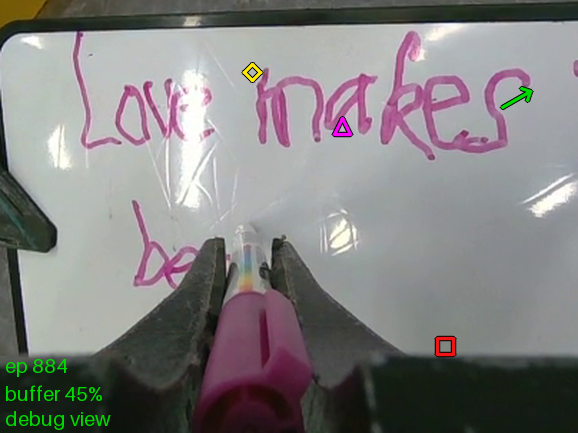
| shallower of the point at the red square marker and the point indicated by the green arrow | point indicated by the green arrow |
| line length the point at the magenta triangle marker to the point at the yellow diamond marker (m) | 0.04 |
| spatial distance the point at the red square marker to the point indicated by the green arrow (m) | 0.09 |
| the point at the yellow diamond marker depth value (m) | 0.21 |
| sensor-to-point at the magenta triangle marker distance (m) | 0.20 |
